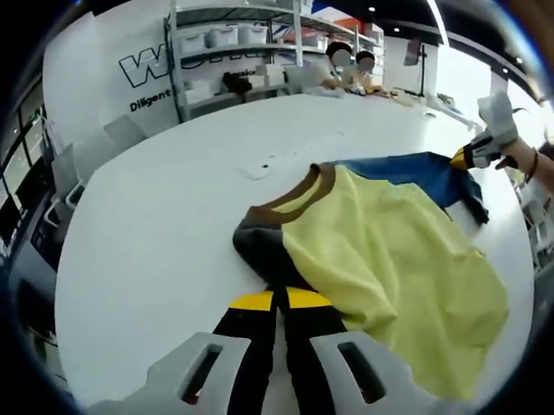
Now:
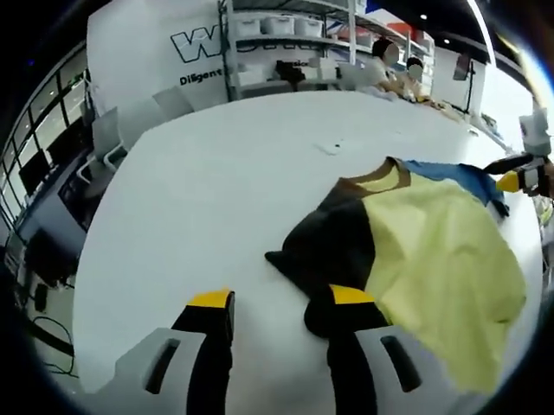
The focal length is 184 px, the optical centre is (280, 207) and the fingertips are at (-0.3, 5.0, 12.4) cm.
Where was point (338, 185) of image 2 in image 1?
[248, 216]
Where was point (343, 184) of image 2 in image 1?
[255, 213]
